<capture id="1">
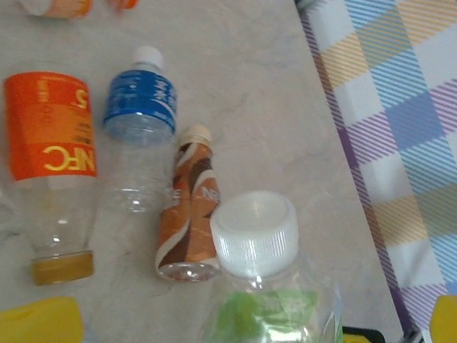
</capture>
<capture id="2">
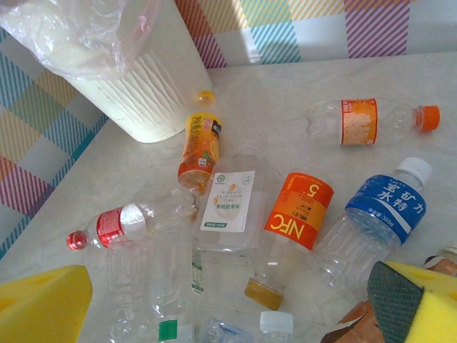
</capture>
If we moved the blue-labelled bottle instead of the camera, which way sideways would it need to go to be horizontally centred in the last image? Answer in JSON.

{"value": "left"}

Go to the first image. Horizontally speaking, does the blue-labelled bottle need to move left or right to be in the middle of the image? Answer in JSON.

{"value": "right"}

